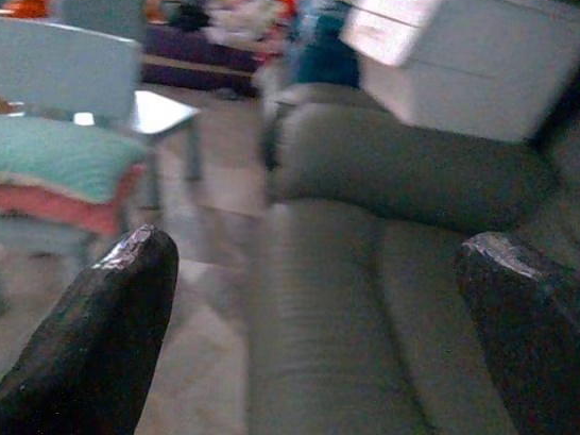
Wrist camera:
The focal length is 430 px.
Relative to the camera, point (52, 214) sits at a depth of 36.8 inches.
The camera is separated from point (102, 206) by 35.7 inches.
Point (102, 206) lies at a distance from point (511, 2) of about 35.6 inches.
